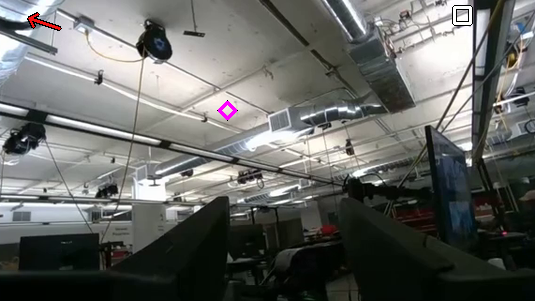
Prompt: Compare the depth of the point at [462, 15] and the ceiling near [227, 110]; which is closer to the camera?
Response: The point at [462, 15].

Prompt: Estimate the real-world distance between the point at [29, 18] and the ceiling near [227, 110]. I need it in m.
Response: Roughly 2.23 m.

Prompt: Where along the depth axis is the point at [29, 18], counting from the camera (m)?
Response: Roughly 1.76 m.

